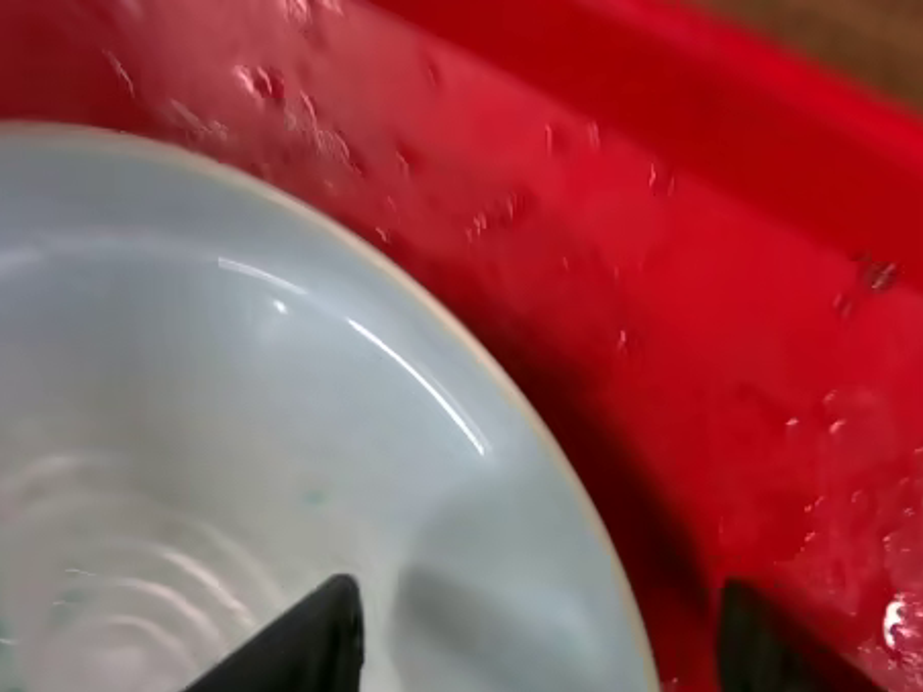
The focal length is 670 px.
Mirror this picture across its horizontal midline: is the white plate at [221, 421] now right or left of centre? Left
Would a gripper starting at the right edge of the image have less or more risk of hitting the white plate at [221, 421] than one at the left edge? Less
